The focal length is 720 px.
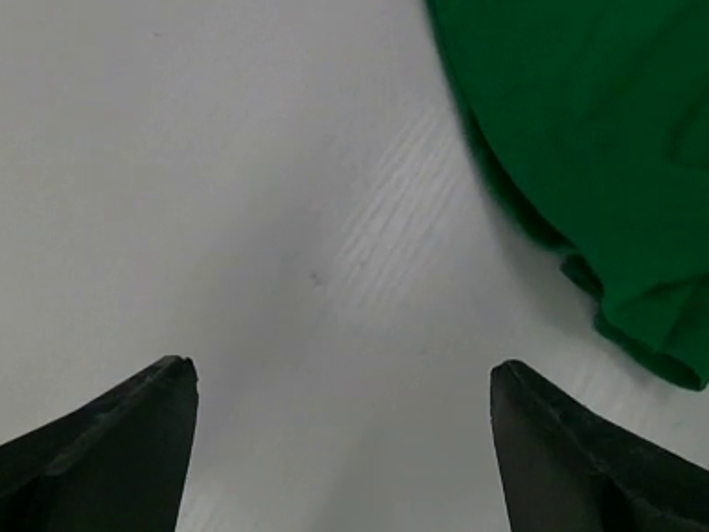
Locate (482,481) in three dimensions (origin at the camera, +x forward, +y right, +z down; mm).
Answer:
(265, 48, 82)

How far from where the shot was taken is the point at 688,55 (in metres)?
0.295

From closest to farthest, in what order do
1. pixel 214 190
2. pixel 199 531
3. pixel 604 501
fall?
pixel 604 501, pixel 199 531, pixel 214 190

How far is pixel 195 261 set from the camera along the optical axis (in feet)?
0.886

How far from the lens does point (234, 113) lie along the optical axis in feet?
0.921

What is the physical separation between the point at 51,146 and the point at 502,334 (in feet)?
0.610

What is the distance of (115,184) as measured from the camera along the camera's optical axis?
272mm

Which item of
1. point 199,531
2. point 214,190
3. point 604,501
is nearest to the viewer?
point 604,501

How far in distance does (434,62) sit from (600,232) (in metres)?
0.096

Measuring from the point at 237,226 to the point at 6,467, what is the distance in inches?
7.47

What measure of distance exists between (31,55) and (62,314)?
0.101 m

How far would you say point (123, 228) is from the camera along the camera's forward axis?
27.0cm

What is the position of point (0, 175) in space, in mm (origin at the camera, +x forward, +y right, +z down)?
(269, -132, -34)

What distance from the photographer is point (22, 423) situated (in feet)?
0.835

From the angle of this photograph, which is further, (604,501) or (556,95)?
(556,95)

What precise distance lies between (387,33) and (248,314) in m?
0.126

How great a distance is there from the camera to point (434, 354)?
272 mm

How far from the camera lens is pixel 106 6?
0.283 metres

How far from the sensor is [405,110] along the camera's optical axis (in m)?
0.287

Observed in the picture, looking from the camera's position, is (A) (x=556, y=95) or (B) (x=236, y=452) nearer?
(B) (x=236, y=452)

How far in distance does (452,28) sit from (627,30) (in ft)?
0.245

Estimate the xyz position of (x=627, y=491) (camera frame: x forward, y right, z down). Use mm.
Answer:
(76, 30, 25)

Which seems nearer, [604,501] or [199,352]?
[604,501]
